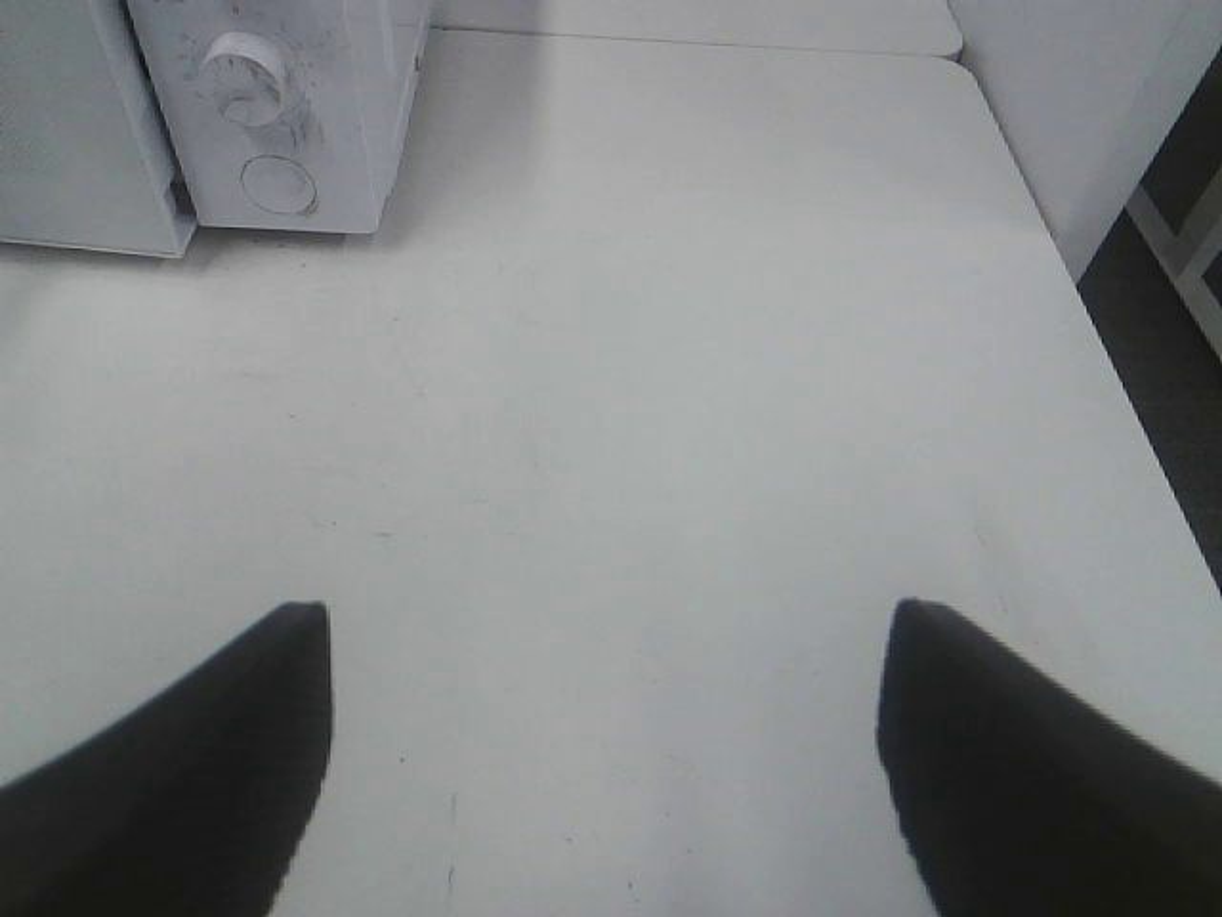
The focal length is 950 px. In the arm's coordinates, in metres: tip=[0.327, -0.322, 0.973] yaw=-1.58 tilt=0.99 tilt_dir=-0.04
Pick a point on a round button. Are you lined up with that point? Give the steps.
Round button: at (277, 182)
Spot straight below the gripper: below the picture
Gap right in the picture ≈ -0.149 m
Gap up in the picture ≈ 0.336 m
Picture right, in the arm's axes = (cos(yaw), sin(yaw)) = (cos(-1.58), sin(-1.58)) = (-0.009, -1.000)
Picture up, in the arm's axes = (-sin(yaw), cos(yaw)) = (1.000, -0.009)
Move = gap right × picture right + gap up × picture up = -0.149 × (-0.009, -1.000) + 0.336 × (1.000, -0.009) = (0.337, 0.146) m
Goal = tip + move = (0.327, -0.322) + (0.337, 0.146) = (0.664, -0.176) m
Length of the move = √(0.337² + 0.146²) = 0.367 m
Lined up (within 0.02 m)? 0.367 ≥ 0.02, so no
